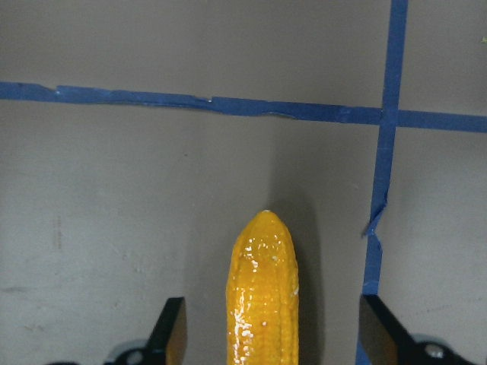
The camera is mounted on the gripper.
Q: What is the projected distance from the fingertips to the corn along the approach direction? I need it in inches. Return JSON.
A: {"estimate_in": 1.0}
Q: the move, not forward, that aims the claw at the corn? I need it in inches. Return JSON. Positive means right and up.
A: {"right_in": -0.1, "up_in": 0.1}
